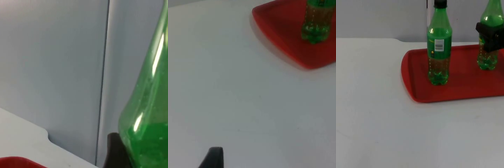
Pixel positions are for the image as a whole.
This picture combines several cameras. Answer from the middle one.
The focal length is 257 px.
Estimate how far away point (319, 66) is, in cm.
53.6
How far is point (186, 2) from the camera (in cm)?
72.5
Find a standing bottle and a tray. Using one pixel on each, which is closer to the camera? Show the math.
Standing bottle: pixel (317, 17), depth ≈ 53.4 cm
Tray: pixel (283, 34), depth ≈ 60.8 cm
Comparison: 53.4 < 60.8
Answer: standing bottle
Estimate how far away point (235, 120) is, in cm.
46.7
